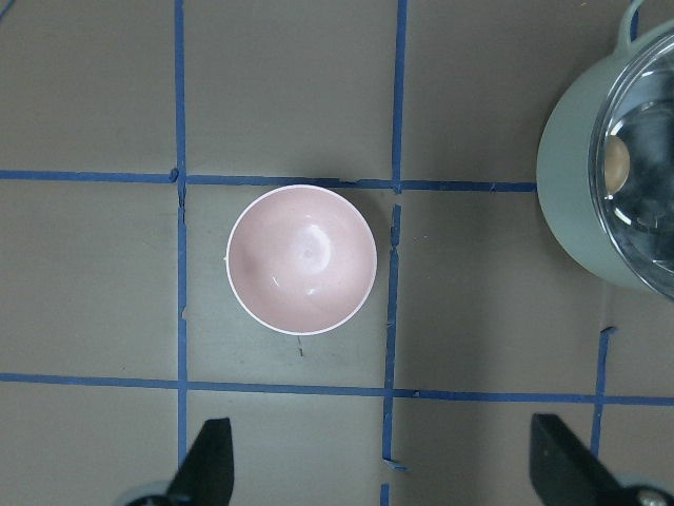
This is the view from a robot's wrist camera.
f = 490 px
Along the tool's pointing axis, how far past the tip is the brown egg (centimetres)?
Approx. 32.9 cm.
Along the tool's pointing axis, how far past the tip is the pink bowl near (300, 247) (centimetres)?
Approx. 38.3 cm.
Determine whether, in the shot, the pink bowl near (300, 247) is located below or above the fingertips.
Above.
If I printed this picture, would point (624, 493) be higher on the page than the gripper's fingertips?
No.
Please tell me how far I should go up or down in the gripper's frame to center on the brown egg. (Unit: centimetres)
Up 12.0 cm.
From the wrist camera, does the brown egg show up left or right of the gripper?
Right.
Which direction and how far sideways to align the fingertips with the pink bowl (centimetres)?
Left 5.6 cm.
